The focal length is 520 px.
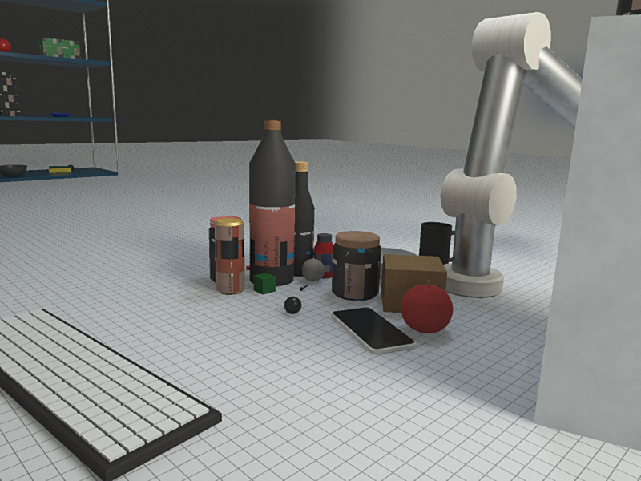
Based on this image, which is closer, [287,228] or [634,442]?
[634,442]

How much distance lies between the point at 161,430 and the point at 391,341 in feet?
1.158

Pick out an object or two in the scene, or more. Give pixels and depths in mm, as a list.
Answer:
- ball [292,305]: 846 mm
- box [408,276]: 864 mm
- bottle [324,253]: 1041 mm

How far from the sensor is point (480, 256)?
0.970 metres

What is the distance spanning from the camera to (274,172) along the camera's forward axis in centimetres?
94.4

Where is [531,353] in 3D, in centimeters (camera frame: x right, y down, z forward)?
(30.4, 16.2, 74.2)

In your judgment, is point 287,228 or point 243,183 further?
point 243,183

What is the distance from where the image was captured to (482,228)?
0.957 metres

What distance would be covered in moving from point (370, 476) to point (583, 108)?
0.398 meters

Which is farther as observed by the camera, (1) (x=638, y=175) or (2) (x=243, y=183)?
(2) (x=243, y=183)

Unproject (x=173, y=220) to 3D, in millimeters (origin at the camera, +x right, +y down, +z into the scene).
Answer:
(-446, -60, 1568)

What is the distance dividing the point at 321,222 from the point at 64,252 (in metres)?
0.731

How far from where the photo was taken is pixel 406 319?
787mm

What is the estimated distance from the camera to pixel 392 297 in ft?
2.869

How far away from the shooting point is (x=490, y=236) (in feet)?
3.182

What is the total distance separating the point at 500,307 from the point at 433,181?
1895 mm

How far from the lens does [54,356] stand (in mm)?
659

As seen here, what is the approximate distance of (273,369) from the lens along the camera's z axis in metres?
0.671
